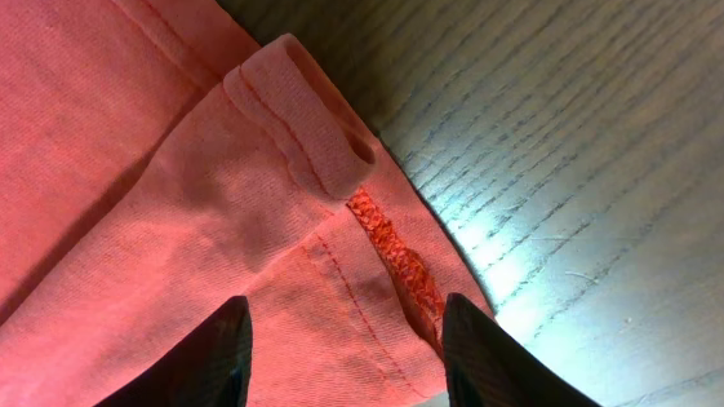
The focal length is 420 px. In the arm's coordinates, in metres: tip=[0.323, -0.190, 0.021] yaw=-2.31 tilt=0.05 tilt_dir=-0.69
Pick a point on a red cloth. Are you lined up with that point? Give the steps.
Red cloth: pixel (158, 150)
Where the gripper would land: (345, 256)
Gap right in the picture: about -0.049 m
Gap up in the picture: about 0.032 m
Picture right, in the arm's axes = (cos(yaw), sin(yaw)) = (cos(-2.31), sin(-2.31)) = (-0.674, -0.739)
Picture up, in the arm's axes = (-sin(yaw), cos(yaw)) = (0.739, -0.674)
Move = gap right * picture right + gap up * picture up = -0.049 * (-0.674, -0.739) + 0.032 * (0.739, -0.674) = (0.057, 0.015) m
New position = tip + move = (0.323, -0.190) + (0.057, 0.015) = (0.380, -0.175) m
Distance to move = sqrt(0.057^2 + 0.015^2) = 0.059 m
Lined up (within 0.02 m)? 0.059 >= 0.02, so no
